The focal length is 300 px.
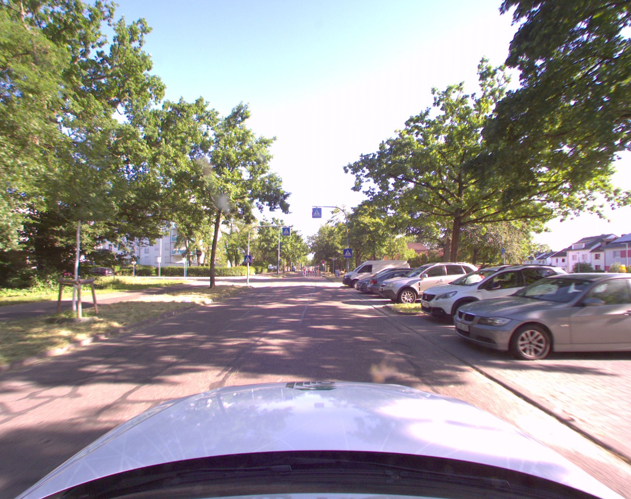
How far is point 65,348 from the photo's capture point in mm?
5696

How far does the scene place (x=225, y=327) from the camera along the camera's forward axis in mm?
7619

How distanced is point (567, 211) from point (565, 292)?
54.7 ft

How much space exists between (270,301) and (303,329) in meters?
6.68

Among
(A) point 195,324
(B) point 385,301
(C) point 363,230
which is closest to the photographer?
(A) point 195,324

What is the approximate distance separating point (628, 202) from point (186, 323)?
20558mm

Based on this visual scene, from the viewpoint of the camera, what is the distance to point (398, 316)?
9266 mm

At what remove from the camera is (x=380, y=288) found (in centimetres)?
1332

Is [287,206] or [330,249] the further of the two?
[330,249]

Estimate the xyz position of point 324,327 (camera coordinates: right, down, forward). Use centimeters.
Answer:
(22, 193, 744)

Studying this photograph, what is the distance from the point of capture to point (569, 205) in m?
16.3

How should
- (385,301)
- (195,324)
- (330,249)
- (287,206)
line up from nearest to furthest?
(195,324) < (385,301) < (287,206) < (330,249)

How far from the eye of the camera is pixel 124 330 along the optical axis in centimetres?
745

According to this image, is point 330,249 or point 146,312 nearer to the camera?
point 146,312

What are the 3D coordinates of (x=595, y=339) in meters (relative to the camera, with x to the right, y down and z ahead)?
(4.60, 1.48, 5.05)

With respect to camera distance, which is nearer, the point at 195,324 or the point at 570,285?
the point at 570,285

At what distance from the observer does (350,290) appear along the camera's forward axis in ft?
67.5

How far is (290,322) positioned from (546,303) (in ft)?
18.6

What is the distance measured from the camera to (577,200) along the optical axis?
15.5 m

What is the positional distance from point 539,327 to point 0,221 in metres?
17.2

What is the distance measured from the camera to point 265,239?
61133 mm

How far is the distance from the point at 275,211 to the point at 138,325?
1237 centimetres

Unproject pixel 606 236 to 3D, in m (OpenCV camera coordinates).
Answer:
(72.05, -3.08, 77.63)
